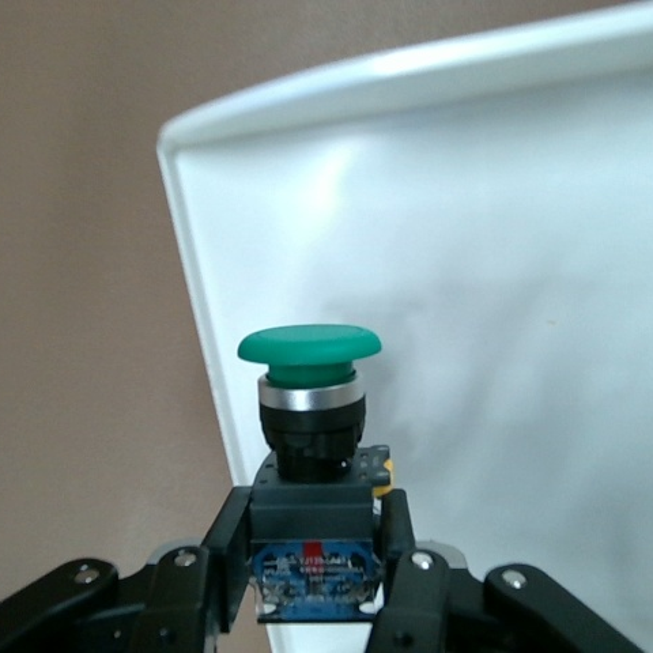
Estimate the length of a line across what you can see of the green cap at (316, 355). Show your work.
Actual size ~ 3.6 cm
Edges: (246, 360), (379, 351)
Size in the image = sqrt((379 - 246)**2 + (360 - 351)**2) = 133 px
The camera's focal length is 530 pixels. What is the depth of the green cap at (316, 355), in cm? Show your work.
Distance = focal length * actual size / size in the image = 530 * 3.6 / 133 = 14.3 cm
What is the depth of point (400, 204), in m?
0.224
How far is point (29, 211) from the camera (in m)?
0.293
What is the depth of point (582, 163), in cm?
20.5
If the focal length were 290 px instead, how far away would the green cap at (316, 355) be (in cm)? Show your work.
Distance = focal length * actual size / size in the image = 290 * 3.6 / 133 = 7.8 cm
